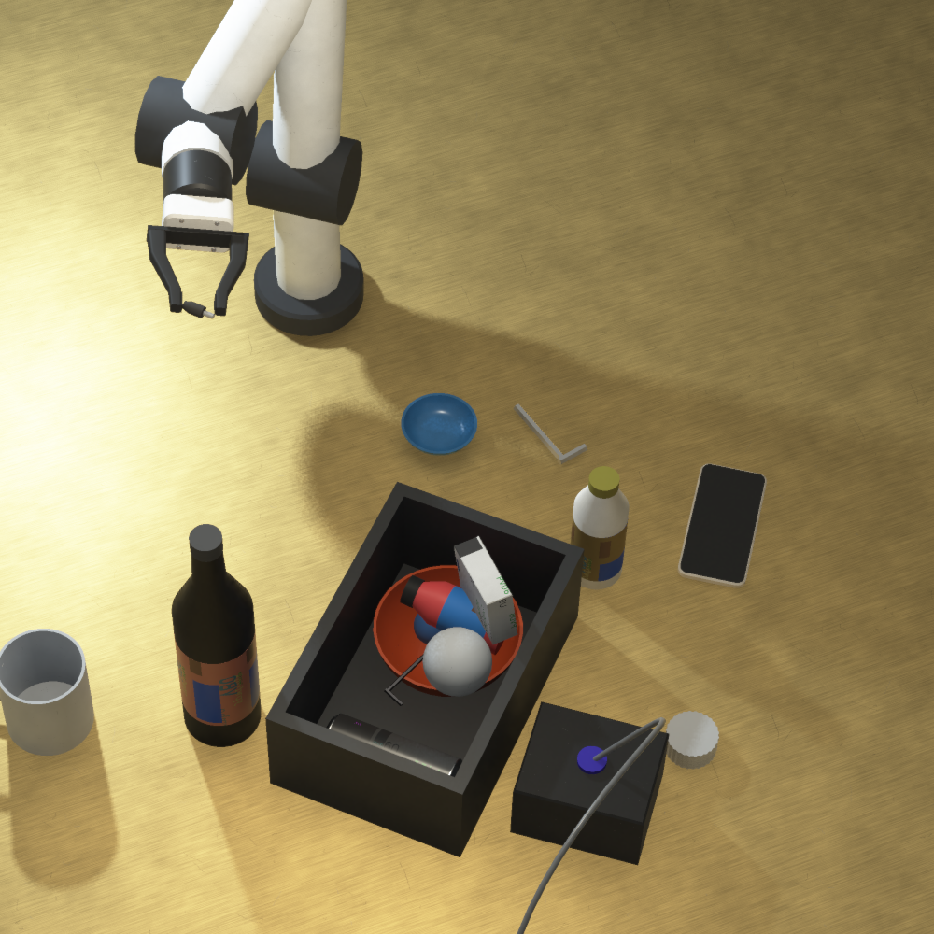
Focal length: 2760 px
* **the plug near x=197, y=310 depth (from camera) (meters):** 2.58
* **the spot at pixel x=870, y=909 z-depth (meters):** 2.60
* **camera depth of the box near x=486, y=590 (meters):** 2.62
